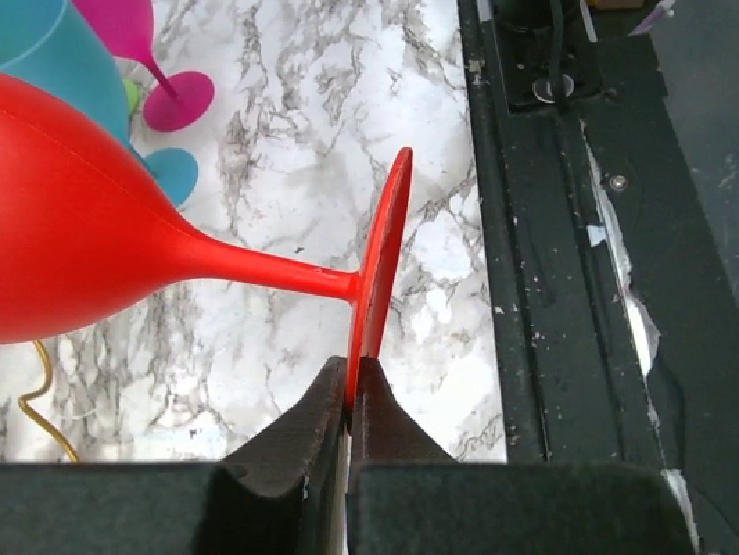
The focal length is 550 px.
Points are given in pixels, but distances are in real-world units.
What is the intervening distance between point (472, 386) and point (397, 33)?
0.336 metres

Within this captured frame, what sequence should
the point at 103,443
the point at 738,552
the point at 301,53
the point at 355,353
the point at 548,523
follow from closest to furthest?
the point at 548,523 < the point at 355,353 < the point at 738,552 < the point at 103,443 < the point at 301,53

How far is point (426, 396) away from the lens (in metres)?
0.347

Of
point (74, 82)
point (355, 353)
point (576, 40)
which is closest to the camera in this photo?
point (355, 353)

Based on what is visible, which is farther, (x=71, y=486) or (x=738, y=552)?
(x=738, y=552)

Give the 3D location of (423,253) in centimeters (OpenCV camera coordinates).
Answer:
(3.9, -1.7, 39.4)

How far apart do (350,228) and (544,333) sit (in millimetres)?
164

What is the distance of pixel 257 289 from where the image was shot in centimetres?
41.6

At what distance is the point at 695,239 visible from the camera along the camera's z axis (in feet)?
1.142

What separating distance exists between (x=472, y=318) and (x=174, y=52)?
1.416 feet

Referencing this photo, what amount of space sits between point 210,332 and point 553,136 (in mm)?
298

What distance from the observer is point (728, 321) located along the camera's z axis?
0.320 m

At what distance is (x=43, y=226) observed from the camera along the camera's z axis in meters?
0.128

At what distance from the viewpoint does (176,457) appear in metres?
0.369

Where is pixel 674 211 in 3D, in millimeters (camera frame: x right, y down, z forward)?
(205, -44, 360)

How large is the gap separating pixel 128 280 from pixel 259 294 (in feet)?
0.889

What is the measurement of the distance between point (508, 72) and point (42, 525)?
1.535ft

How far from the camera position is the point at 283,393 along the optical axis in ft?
1.218

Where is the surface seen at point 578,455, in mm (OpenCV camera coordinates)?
(122, 104, 309)

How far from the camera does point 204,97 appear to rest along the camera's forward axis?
52.8 centimetres

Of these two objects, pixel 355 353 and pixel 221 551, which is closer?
pixel 221 551

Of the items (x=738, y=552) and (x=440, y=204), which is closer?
(x=738, y=552)

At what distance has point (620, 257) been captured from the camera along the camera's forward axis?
355 millimetres
